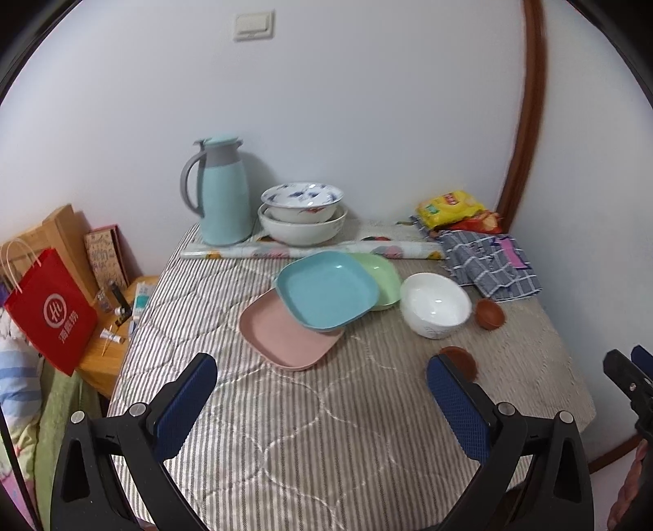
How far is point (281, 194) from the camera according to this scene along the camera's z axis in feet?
1.91

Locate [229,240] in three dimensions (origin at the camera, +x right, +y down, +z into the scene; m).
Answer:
(-0.211, -0.099, 0.533)

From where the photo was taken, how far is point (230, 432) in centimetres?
25.6

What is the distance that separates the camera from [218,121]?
46.3 centimetres

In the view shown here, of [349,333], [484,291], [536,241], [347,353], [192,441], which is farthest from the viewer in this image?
[536,241]

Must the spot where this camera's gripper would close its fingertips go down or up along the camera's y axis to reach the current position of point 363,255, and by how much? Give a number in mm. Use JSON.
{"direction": "up", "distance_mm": 93}

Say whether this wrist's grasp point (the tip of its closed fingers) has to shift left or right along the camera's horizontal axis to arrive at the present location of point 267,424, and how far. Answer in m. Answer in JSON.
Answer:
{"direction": "left", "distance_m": 0.068}

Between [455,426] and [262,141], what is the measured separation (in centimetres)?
62.4

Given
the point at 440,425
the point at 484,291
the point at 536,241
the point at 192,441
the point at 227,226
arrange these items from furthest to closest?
the point at 536,241 → the point at 227,226 → the point at 484,291 → the point at 440,425 → the point at 192,441

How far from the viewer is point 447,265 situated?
522 mm

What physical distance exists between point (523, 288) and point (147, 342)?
797 millimetres

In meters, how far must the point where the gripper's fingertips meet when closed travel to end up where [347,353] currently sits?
0.24

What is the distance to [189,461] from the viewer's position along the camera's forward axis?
0.22 m

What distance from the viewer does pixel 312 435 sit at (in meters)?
0.26

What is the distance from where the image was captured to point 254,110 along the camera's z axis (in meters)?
0.46

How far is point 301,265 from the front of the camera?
41.7 cm

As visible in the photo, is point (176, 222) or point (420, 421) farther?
point (176, 222)

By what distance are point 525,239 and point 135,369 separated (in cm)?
103.7

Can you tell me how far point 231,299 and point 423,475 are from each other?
405mm

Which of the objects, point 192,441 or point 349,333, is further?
point 349,333

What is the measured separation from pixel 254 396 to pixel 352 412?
5.11 inches

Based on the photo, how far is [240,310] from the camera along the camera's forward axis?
40.7 centimetres

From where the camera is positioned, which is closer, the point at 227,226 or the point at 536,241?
the point at 227,226

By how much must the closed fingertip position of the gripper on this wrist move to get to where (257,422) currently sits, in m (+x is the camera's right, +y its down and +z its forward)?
(-0.080, 0.137, 0.140)

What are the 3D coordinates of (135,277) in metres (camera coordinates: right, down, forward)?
(-0.655, -0.024, 0.699)

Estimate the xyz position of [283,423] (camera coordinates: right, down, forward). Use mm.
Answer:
(-49, 171, 273)

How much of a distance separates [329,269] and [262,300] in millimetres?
123
